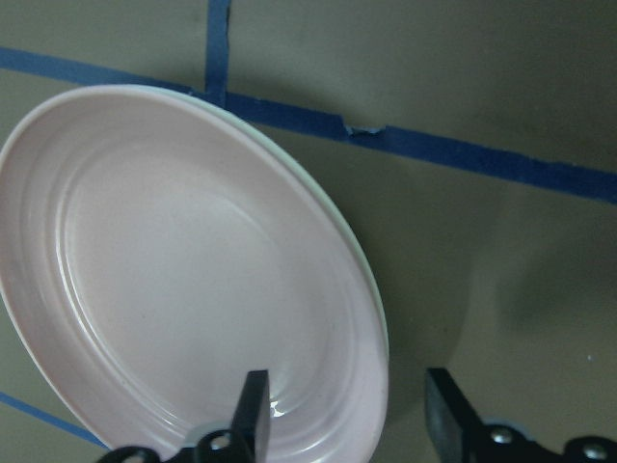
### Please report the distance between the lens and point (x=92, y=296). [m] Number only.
0.239

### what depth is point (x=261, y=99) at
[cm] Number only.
17.7

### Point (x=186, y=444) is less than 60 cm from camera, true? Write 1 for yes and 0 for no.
1

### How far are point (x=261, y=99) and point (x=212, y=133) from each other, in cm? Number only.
2.6

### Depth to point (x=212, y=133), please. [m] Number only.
0.165

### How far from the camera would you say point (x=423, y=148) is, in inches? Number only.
6.4

